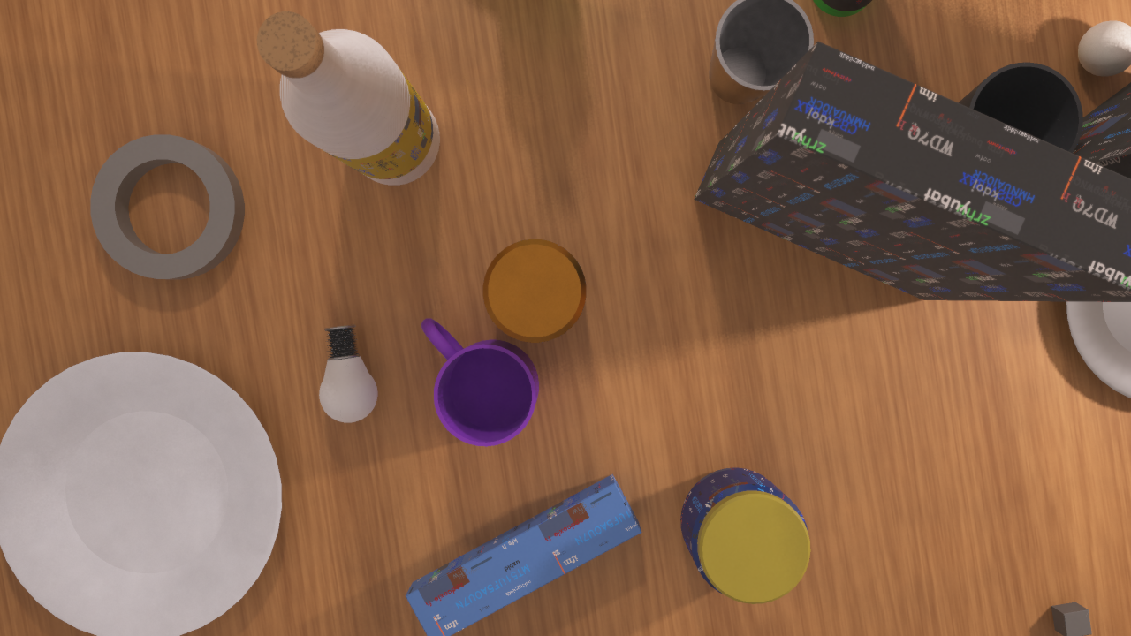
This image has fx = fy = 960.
the can at pixel (535,291) depth (from camera): 680 mm
depth reading for the cup at pixel (757,48): 773 mm
the box at pixel (523,559)/the spot at (747,117) closer to camera: the spot at (747,117)
the spot at (1096,253) depth: 476 mm
depth order the spot at (182,426) vs the spot at (539,299) - farther: the spot at (182,426)
estimated depth of the spot at (526,345): 791 mm
dist the cup at pixel (757,48) to the box at pixel (523,559): 450 mm
range the spot at (182,426) to the can at pixel (535,291): 331 mm
